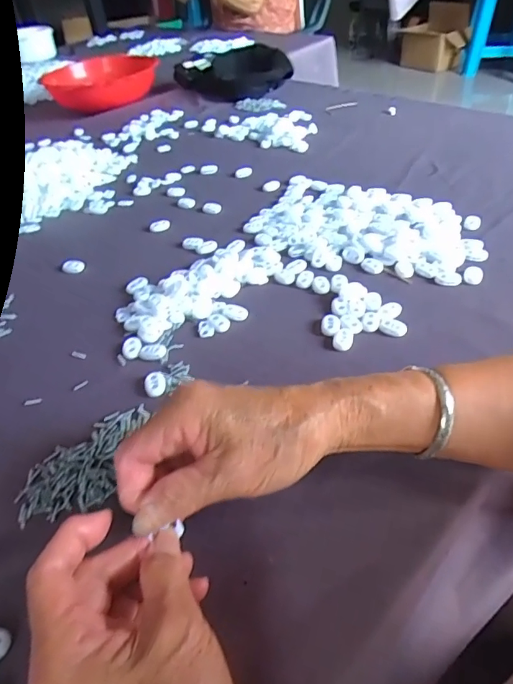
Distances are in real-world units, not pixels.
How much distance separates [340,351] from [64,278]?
30.5 cm

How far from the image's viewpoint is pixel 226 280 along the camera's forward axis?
0.454 metres

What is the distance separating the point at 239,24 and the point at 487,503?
63.06 inches

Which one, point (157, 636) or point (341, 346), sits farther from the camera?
point (341, 346)

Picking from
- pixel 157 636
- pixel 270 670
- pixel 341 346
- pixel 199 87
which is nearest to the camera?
pixel 157 636

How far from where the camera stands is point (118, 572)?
0.754ft

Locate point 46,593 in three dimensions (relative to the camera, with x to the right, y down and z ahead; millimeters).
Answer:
(-89, 106, 197)

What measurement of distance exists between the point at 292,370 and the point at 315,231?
195mm

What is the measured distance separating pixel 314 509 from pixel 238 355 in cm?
15.2

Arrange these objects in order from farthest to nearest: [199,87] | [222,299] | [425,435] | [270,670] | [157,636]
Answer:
[199,87], [222,299], [425,435], [270,670], [157,636]

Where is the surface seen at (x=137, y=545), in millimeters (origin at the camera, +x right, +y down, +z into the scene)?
(-61, 104, 237)

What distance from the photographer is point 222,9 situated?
1458 mm

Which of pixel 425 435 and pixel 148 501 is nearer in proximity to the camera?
pixel 148 501

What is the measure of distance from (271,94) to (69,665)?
3.288 feet

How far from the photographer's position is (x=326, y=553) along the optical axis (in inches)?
10.48

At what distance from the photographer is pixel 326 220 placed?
525mm

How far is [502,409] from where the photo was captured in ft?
0.870

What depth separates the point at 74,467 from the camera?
0.317m

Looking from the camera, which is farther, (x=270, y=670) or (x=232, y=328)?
(x=232, y=328)

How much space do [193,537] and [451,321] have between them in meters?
0.276

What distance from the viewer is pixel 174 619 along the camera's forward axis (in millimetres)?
191

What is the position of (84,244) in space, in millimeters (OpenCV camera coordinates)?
(-197, -112, 536)

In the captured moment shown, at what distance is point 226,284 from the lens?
45.2cm
